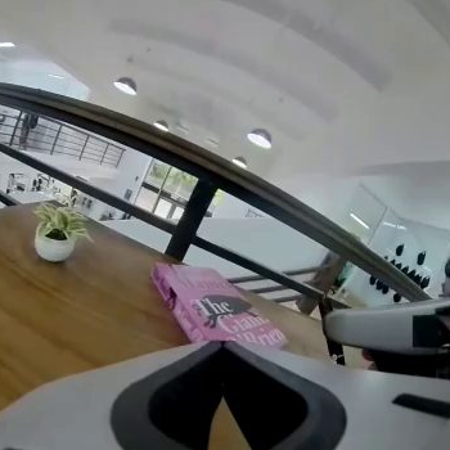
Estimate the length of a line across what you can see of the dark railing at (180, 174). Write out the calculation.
Physical size ≈ 25.1 cm
Endpoints: (154, 225), (195, 145)
Apparent size = √((195 − 154)² + (225 − 145)²) = 90 px
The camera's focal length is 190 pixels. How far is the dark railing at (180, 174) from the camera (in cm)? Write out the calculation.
Distance = focal length × physical size ÷ apparent size = 190 × 25.1 ÷ 90 = 53.0 cm
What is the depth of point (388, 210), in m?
3.08
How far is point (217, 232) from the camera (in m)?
1.91
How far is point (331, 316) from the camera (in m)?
0.12
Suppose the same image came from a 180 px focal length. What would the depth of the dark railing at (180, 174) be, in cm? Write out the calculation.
Distance = focal length × physical size ÷ apparent size = 180 × 25.1 ÷ 90 = 50.2 cm
